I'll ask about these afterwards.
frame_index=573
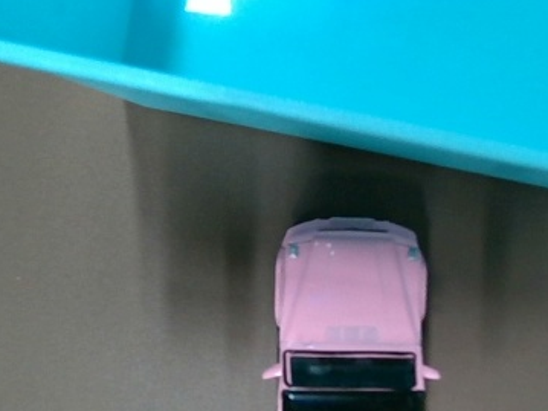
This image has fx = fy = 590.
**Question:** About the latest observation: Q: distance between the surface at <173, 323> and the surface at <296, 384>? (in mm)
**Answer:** Close to 62 mm.

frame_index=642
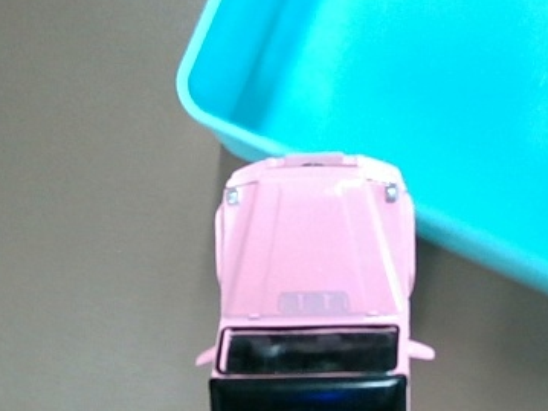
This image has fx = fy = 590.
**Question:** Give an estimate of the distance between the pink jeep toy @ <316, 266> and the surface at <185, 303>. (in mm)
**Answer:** Roughly 177 mm in a straight line.

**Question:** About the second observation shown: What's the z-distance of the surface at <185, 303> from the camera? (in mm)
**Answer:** It's 312 mm away.

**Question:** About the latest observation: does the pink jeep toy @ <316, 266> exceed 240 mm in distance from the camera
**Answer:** No

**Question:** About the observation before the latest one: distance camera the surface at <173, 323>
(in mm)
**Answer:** It's roughly 215 mm from the lens.

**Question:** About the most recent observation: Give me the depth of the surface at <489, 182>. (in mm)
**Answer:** It's about 324 mm away.

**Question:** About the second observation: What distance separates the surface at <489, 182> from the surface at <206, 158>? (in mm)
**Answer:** ~156 mm

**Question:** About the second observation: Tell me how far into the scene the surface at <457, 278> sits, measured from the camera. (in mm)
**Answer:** Its depth is about 316 mm.

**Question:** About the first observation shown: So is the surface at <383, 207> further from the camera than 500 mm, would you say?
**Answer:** No

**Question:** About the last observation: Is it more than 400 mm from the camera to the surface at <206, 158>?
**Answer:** No

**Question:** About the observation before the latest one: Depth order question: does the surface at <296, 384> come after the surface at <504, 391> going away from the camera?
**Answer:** No

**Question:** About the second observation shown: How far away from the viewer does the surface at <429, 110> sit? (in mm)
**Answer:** It's 324 mm away.

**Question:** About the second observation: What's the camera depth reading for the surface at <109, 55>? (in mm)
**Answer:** It's roughly 322 mm from the lens.

